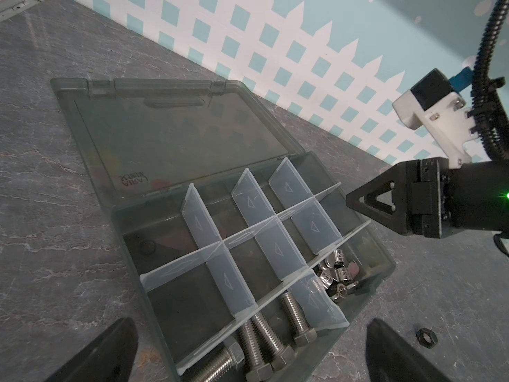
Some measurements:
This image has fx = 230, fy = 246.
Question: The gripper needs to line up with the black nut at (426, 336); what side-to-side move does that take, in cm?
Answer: 25.3 cm right

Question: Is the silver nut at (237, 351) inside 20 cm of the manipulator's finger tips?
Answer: Yes

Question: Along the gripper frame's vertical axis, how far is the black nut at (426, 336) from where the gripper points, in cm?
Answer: 21.8 cm down

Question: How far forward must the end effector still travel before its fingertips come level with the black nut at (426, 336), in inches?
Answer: 5.7 in

